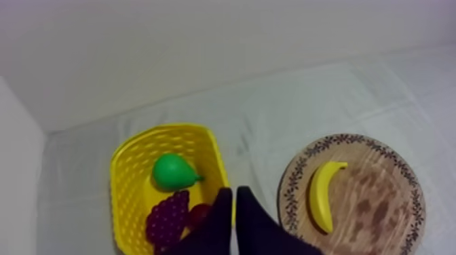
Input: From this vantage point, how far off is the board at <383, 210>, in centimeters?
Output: 43.4 cm.
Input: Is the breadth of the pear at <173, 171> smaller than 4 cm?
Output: No.
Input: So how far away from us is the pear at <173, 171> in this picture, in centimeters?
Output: 48.2 cm.
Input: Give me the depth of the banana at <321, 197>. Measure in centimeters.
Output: 44.2 cm.
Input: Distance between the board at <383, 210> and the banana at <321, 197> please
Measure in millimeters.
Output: 143 mm.
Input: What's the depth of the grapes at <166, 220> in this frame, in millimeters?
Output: 436 mm.
